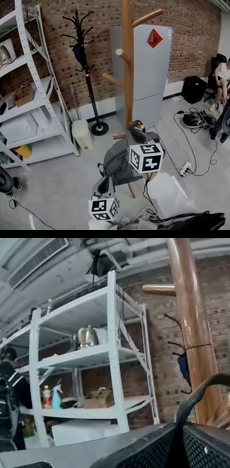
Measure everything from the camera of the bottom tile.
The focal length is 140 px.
shallower of pixel 121,254 and pixel 199,238: pixel 199,238
shallower of pixel 45,340 and pixel 228,267: pixel 228,267
shallower of pixel 57,343 and pixel 67,315: pixel 67,315
depth to pixel 71,377: 2.0 metres
pixel 71,377 to pixel 57,343 straight line: 0.6 metres
pixel 67,315 to pixel 228,267 dist: 1.8 metres
Euclidean pixel 199,238–pixel 121,254: 0.9 metres
